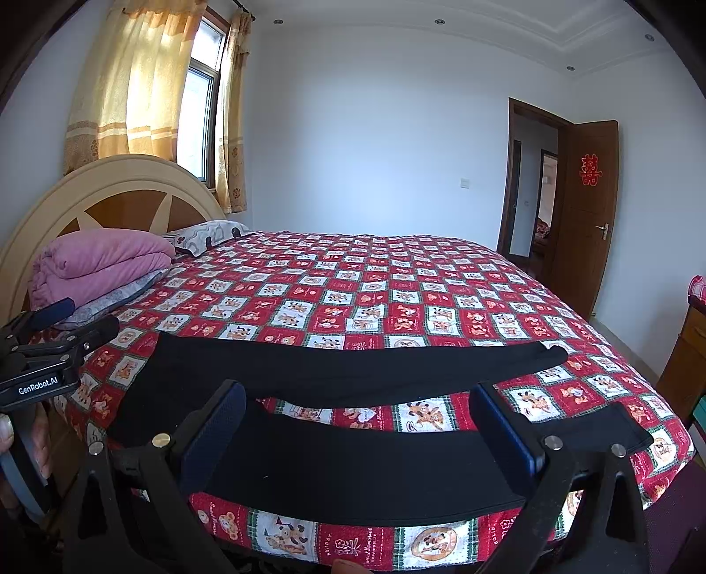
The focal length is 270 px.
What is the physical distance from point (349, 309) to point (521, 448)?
2.138ft

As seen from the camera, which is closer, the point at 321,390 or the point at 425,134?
the point at 321,390

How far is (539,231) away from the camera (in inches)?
148.71

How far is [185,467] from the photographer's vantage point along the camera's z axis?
0.192ft

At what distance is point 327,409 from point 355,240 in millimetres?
1211

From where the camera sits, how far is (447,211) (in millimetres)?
2395

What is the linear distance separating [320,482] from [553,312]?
2.739ft

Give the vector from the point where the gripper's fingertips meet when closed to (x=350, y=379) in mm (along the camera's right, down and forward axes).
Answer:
(-11, 91, 315)

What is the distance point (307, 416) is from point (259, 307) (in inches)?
15.30

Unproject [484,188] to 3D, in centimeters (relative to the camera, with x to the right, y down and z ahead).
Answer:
(125.2, -111.8, 226.0)

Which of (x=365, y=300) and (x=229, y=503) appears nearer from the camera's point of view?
(x=229, y=503)

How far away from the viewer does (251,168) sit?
2304mm

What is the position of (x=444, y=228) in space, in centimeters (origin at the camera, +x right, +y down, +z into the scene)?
(85.3, -72.8, 246.5)

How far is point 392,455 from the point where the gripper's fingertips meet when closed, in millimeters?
242

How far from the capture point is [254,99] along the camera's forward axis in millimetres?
1985

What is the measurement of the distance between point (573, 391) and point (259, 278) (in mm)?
900

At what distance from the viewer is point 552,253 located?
98.69 inches

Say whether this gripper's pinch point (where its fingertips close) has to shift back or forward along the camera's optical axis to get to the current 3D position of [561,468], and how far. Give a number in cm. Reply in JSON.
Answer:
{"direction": "back", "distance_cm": 8.0}

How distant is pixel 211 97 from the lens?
139.6 centimetres

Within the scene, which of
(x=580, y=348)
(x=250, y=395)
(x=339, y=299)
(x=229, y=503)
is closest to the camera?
(x=229, y=503)

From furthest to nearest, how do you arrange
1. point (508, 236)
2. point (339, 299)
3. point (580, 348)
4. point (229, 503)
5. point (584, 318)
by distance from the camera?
point (508, 236) > point (584, 318) > point (339, 299) > point (580, 348) > point (229, 503)

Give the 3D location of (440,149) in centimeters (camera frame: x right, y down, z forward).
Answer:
(78.9, -144.3, 215.0)

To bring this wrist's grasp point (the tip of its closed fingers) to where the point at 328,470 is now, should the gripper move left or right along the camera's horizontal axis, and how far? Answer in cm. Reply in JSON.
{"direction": "left", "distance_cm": 3.6}

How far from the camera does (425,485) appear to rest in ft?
0.867

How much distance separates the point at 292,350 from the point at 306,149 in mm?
2323

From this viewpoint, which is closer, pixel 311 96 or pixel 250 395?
pixel 250 395

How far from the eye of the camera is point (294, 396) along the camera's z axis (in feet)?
1.315
